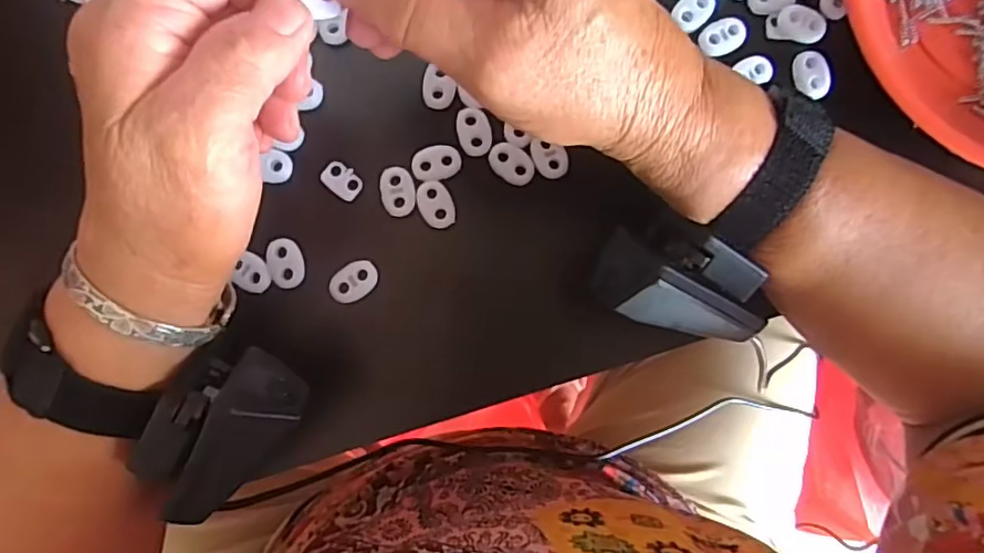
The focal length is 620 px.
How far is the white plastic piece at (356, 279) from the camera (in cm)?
28.4
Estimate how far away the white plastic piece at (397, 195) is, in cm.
28.5
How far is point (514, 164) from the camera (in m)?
0.287
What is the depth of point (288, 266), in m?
0.282
